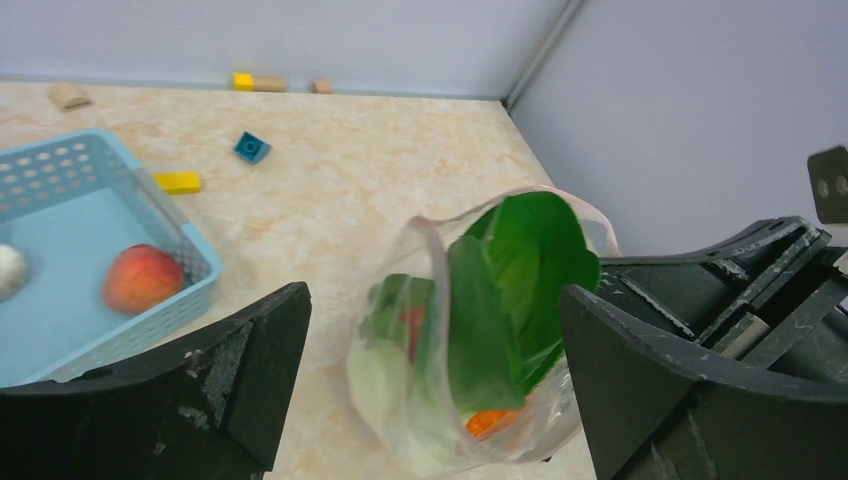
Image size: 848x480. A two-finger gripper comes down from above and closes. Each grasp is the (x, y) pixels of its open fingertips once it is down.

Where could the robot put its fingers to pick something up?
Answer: [[227, 147], [278, 155]]

